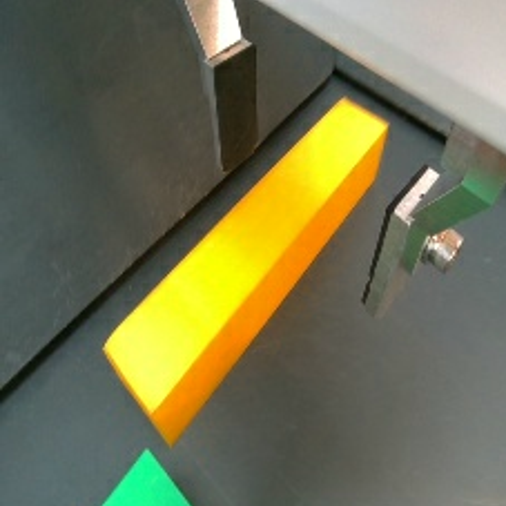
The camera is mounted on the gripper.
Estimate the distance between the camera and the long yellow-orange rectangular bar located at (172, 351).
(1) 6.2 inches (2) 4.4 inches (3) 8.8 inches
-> (1)
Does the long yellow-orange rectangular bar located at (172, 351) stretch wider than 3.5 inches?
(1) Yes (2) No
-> (2)
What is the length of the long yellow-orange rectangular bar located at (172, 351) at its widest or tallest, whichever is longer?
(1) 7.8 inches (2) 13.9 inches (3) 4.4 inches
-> (1)
